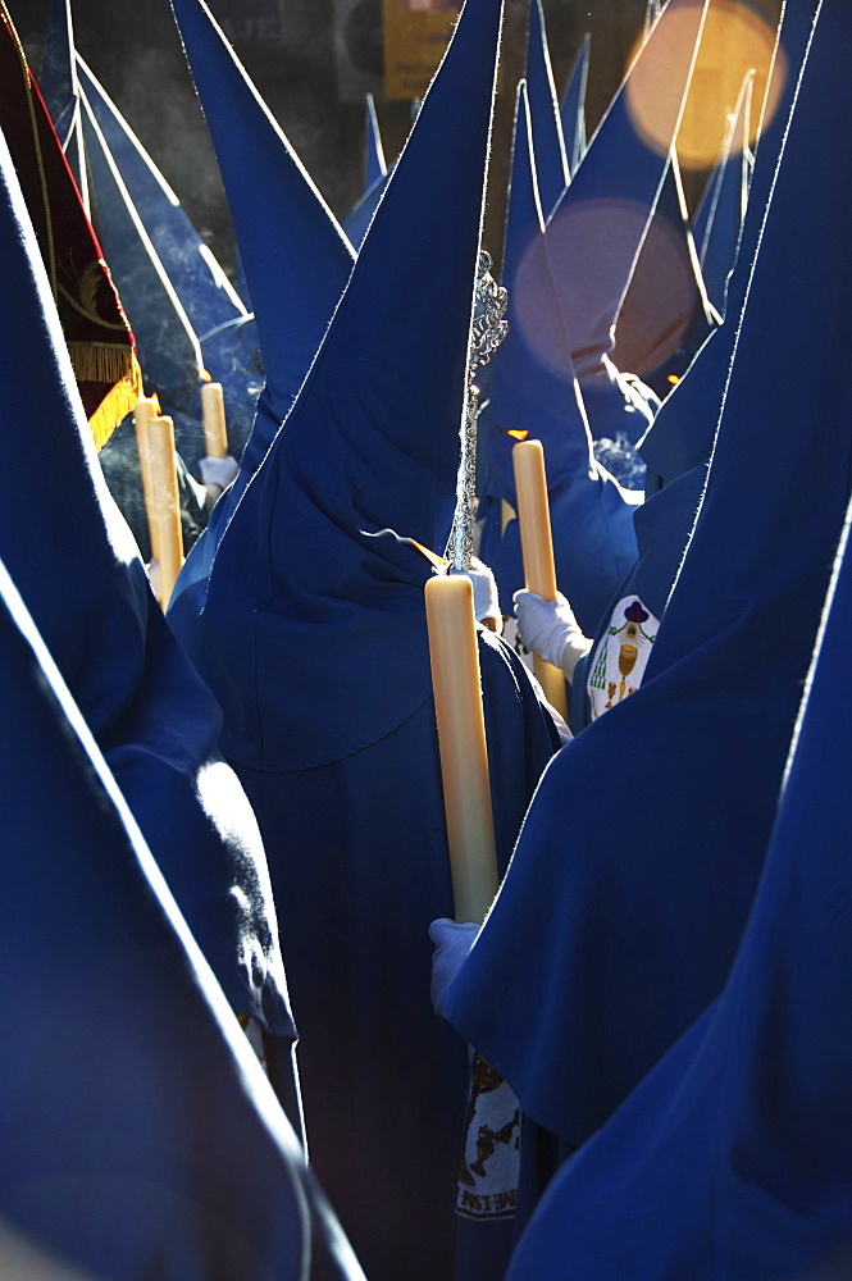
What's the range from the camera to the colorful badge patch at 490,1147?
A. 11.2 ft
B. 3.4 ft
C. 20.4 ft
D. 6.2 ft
D
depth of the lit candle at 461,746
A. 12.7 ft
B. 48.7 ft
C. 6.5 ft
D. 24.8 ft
C
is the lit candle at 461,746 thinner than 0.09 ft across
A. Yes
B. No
B
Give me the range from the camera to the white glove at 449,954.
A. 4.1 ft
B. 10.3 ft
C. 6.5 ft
C
